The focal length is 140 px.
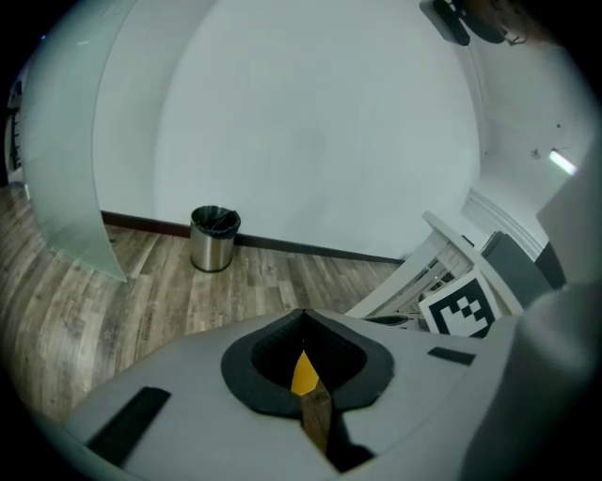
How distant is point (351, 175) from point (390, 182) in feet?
1.456

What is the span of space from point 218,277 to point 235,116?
0.841 metres

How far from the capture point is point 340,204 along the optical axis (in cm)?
104.9

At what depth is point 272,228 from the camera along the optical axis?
39.18 inches

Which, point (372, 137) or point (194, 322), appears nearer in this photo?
point (194, 322)

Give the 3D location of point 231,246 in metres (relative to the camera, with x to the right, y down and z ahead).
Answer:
(-0.397, 0.044, 0.759)

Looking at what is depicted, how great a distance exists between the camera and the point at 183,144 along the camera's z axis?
49.8cm

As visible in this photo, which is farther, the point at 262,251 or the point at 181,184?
the point at 262,251

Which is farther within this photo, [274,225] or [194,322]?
[274,225]

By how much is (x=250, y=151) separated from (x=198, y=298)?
0.783 m

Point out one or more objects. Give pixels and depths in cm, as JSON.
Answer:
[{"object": "small steel bin", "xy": [214, 238], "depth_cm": 59.4}, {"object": "white wall", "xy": [310, 131], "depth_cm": 66.9}]

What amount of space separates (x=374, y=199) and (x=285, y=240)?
0.832m

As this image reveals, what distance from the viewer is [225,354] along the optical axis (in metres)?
0.048

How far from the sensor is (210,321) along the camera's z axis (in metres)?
0.521

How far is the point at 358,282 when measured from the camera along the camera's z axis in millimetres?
1307

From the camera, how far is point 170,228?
70.4cm

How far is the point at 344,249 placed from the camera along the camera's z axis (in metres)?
1.425

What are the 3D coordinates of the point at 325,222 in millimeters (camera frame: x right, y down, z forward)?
(192, -134, 1115)
